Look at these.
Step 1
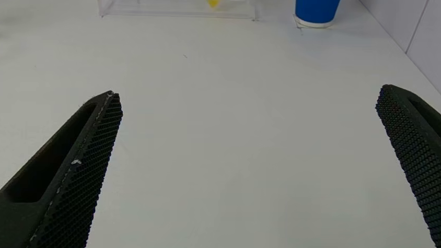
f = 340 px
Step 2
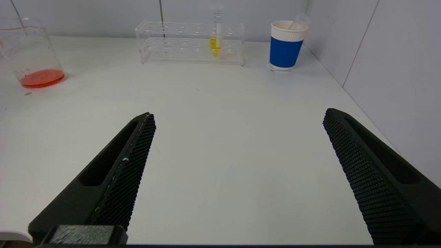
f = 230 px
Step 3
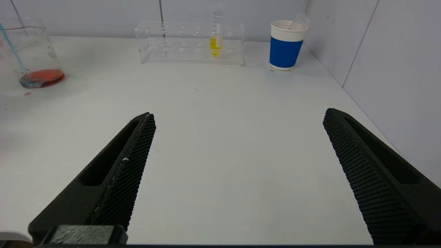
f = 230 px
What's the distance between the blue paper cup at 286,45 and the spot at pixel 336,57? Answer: 11.8 cm
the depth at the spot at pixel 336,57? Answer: 48.2 cm
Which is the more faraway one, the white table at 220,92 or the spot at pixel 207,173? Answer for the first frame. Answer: The white table at 220,92
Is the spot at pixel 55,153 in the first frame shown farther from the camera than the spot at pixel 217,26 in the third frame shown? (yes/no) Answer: No
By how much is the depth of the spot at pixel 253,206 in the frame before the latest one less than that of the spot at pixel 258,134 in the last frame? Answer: 9.3 cm
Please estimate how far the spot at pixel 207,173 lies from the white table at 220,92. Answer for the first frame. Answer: 11.4 cm
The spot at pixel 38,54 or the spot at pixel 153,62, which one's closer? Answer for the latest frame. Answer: The spot at pixel 38,54
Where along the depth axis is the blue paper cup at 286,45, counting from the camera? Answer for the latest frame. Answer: 46.3 cm
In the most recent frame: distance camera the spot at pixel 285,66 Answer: 49.9 cm
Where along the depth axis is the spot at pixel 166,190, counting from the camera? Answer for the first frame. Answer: 26.7 cm
